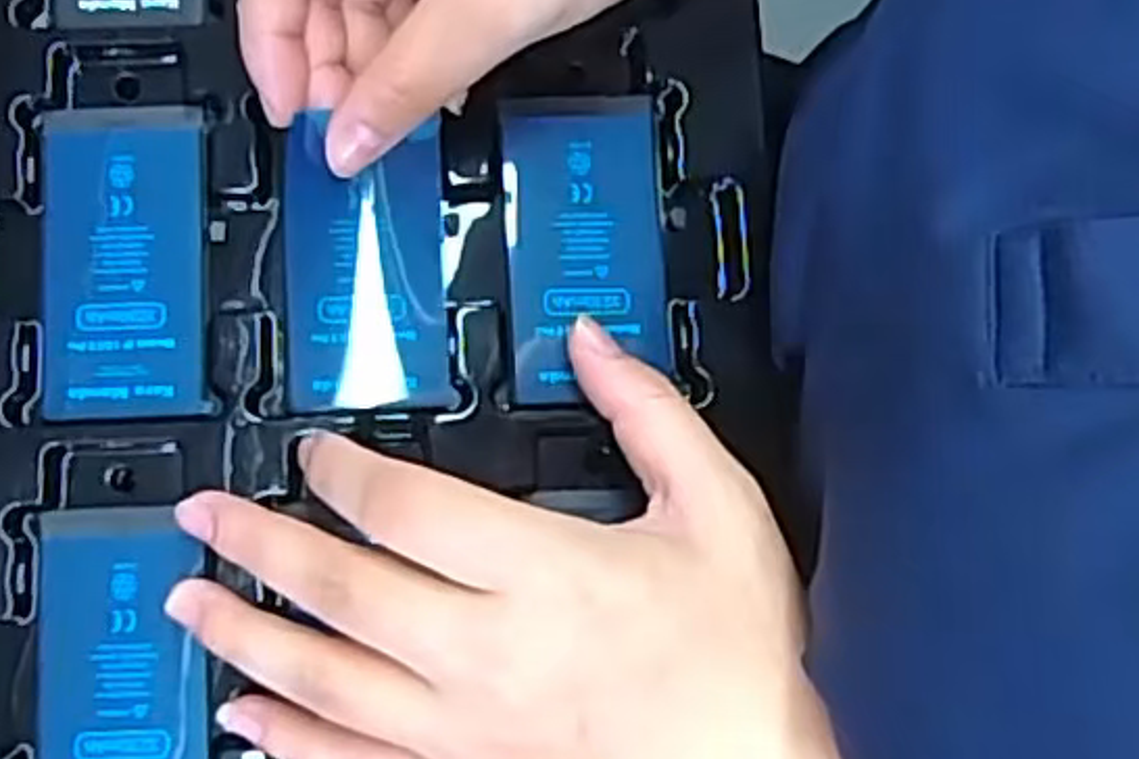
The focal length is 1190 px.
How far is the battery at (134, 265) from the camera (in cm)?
32.2
